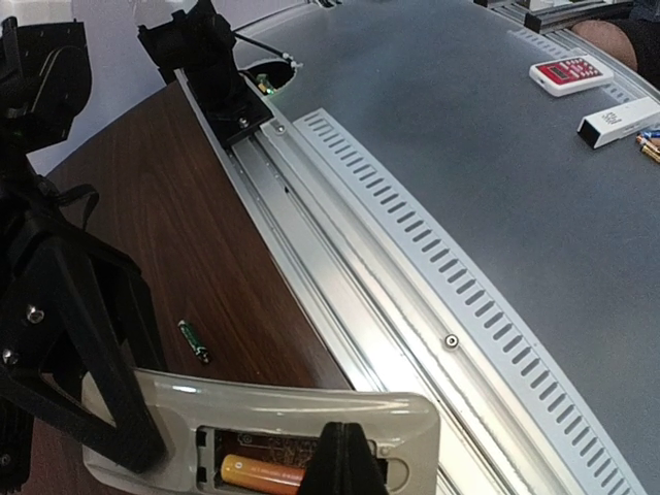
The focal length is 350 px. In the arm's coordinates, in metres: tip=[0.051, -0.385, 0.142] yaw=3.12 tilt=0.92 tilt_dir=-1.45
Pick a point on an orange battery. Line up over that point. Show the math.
Orange battery: at (260, 472)
Spot straight below the gripper: (379, 429)
Gap right in the picture ≈ -0.026 m
Gap up in the picture ≈ -0.013 m
Picture right, in the arm's axes = (cos(yaw), sin(yaw)) = (cos(3.12), sin(3.12)) = (-1.000, 0.022)
Picture up, in the arm's axes = (-sin(yaw), cos(yaw)) = (-0.022, -1.000)
Move = gap right · picture right + gap up · picture up = -0.026 · (-1.000, 0.022) + (-0.013) · (-0.022, -1.000) = (0.026, 0.012) m
New position = tip + move = (0.051, -0.385) + (0.026, 0.012) = (0.077, -0.373) m
Length of the move = √(0.026² + 0.012²) = 0.029 m
Lined up already (within 0.02 m)? 0.029 ≥ 0.02, so no
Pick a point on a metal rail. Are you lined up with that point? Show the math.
Metal rail: at (413, 308)
Spot straight below the gripper: (379, 429)
Gap right in the picture ≈ 0.026 m
Gap up in the picture ≈ 0.086 m
Picture right, in the arm's axes = (cos(yaw), sin(yaw)) = (cos(3.12), sin(3.12)) = (-1.000, 0.022)
Picture up, in the arm's axes = (-sin(yaw), cos(yaw)) = (-0.022, -1.000)
Move = gap right · picture right + gap up · picture up = 0.026 · (-1.000, 0.022) + 0.086 · (-0.022, -1.000) = (-0.028, -0.085) m
New position = tip + move = (0.051, -0.385) + (-0.028, -0.085) = (0.023, -0.470) m
Length of the move = √((-0.028)² + (-0.085)²) = 0.089 m
Lined up (within 0.02 m)? 0.089 ≥ 0.02, so no
